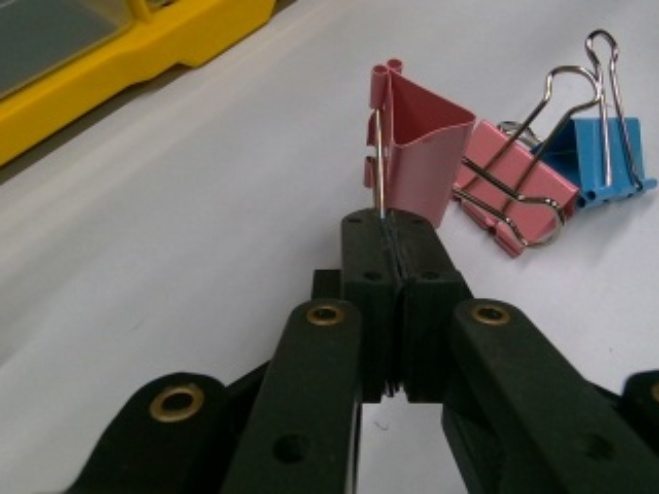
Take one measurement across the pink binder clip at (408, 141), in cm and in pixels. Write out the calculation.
Actual span ≈ 2.7 cm
Opposite edges: (387, 204), (427, 89)
Span in pixels = √((427 - 387)² + (204 - 89)²) = 122 px
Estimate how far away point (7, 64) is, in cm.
16.5
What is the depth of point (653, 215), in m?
0.159
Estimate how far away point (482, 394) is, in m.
0.064
